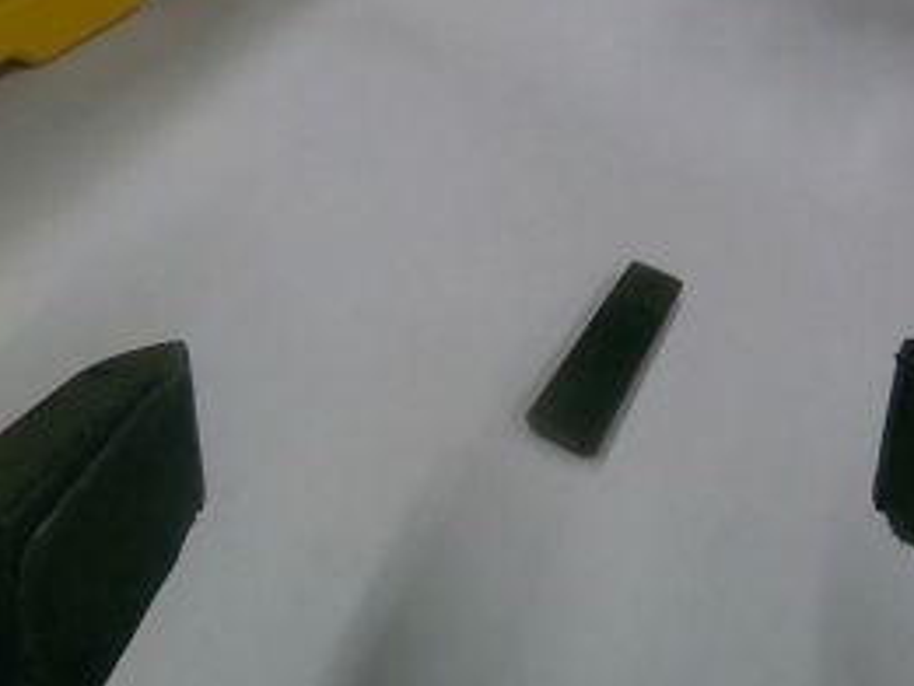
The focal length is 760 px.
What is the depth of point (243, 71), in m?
0.272
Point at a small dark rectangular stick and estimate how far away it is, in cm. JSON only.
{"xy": [579, 404], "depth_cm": 18.5}
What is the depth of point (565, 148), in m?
0.259
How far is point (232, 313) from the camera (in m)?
0.202
